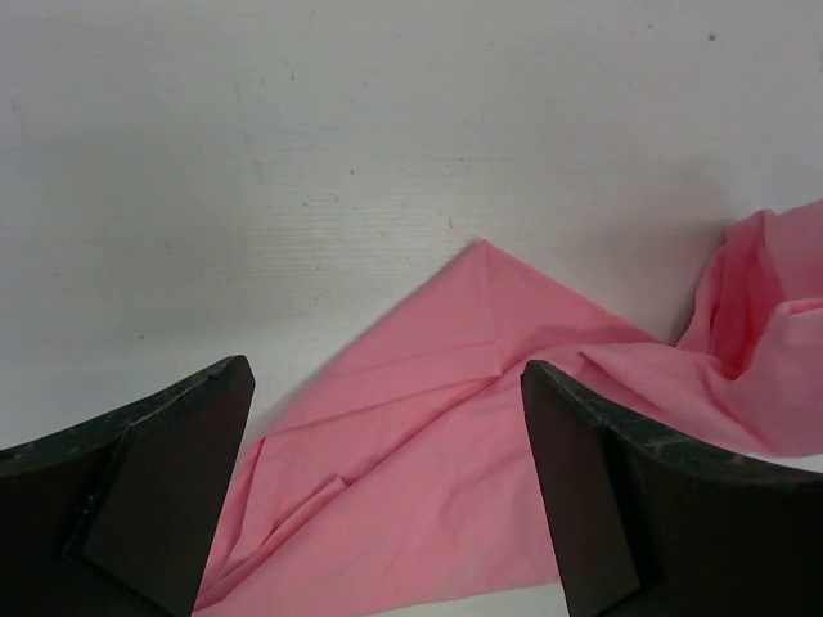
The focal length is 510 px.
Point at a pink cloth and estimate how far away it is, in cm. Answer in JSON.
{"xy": [387, 495], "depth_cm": 30.7}
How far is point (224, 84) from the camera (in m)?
0.279
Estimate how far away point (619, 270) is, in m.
0.357
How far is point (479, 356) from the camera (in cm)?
32.4
